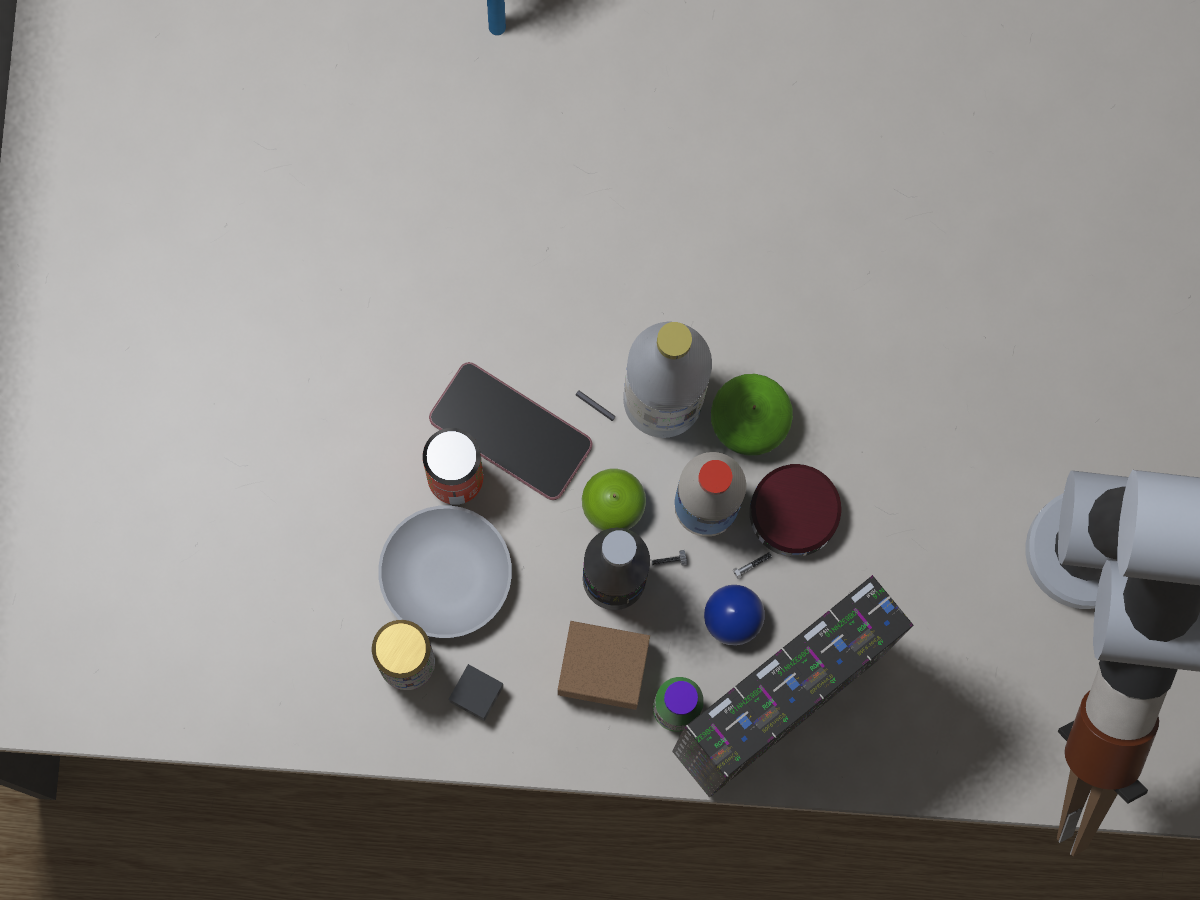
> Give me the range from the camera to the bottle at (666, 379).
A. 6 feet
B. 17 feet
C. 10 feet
C. 10 feet
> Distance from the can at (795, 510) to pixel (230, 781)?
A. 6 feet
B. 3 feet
B. 3 feet
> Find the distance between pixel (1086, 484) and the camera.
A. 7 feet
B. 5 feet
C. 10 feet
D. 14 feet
C. 10 feet
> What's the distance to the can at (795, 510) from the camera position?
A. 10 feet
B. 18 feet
A. 10 feet
